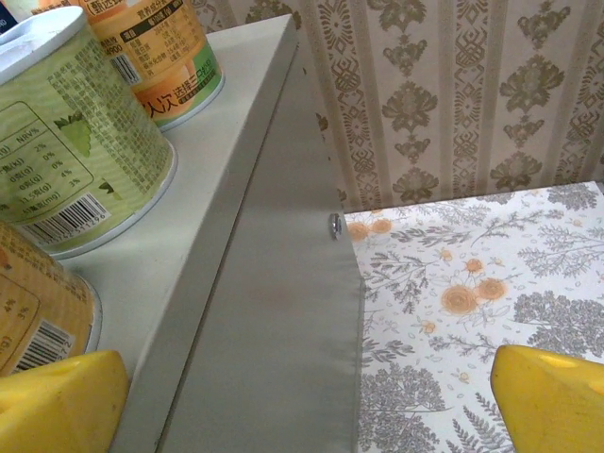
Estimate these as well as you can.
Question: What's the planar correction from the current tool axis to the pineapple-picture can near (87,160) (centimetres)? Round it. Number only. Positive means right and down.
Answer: -7, -4

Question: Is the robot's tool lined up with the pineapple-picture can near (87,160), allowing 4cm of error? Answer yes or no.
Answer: no

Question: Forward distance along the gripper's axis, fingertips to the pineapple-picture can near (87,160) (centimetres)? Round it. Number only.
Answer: 5

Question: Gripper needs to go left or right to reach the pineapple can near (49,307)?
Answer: left

